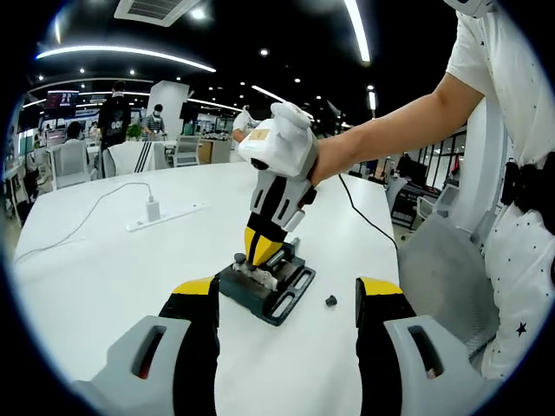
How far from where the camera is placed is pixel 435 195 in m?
2.196

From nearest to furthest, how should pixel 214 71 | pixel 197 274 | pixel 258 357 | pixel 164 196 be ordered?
1. pixel 258 357
2. pixel 197 274
3. pixel 164 196
4. pixel 214 71

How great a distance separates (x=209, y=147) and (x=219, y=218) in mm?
4738

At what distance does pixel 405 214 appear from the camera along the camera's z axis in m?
2.590

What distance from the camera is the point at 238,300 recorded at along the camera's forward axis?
0.775ft

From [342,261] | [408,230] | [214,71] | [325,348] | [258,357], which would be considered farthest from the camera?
[214,71]

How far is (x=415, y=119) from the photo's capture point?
0.190 metres

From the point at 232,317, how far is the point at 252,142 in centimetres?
23.2

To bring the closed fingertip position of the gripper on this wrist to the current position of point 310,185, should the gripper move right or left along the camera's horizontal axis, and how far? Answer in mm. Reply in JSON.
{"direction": "right", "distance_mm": 29}

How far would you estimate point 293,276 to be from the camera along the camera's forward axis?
0.300 metres

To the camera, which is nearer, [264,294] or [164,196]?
[264,294]

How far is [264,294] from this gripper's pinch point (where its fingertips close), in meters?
0.127

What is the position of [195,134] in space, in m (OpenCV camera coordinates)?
(-1.976, -1.491, 3.561)

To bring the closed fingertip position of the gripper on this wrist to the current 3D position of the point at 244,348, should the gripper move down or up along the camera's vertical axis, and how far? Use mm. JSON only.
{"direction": "down", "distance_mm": 125}

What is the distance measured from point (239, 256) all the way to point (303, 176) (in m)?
0.149

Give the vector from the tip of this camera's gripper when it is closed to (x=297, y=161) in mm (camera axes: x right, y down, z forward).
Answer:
(11, -102, 80)

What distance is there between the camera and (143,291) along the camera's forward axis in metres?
0.199

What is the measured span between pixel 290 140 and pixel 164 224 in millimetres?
402

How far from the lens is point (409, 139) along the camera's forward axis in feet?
0.673

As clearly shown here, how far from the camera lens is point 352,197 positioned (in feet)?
3.299

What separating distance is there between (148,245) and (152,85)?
6655 mm

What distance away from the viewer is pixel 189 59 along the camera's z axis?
2854 millimetres

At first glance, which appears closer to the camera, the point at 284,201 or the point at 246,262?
the point at 284,201

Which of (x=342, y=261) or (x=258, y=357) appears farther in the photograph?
(x=342, y=261)

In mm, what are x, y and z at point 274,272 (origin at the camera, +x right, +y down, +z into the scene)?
(-15, 113, 277)

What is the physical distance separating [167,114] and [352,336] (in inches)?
248.17

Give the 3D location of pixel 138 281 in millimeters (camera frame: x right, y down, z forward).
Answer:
(-244, 134, 212)
